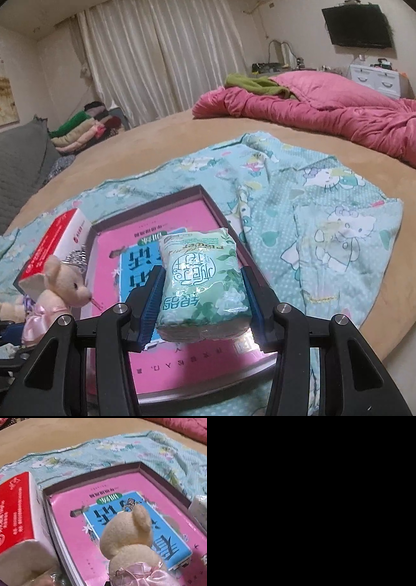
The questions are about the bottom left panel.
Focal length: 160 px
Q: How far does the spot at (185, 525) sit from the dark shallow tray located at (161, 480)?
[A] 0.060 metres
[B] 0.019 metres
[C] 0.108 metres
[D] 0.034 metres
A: C
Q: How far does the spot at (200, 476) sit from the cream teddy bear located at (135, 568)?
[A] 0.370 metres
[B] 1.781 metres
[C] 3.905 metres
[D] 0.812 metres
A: A
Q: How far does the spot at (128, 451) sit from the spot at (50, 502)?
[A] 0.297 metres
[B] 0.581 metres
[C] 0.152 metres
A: A
